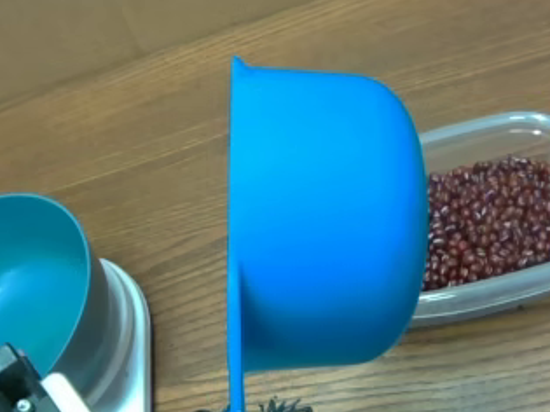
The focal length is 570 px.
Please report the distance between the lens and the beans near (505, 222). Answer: I'd say 34 centimeters.
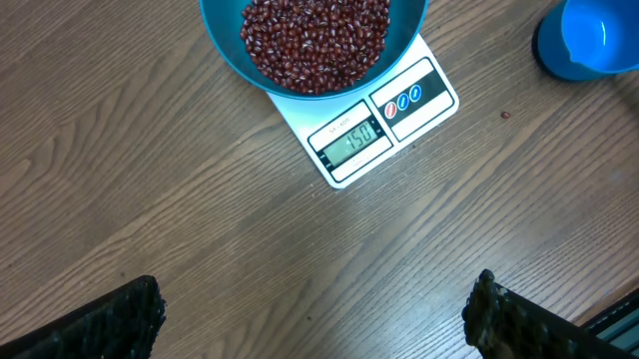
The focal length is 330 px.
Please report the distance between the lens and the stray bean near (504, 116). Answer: I'd say 33 centimeters.
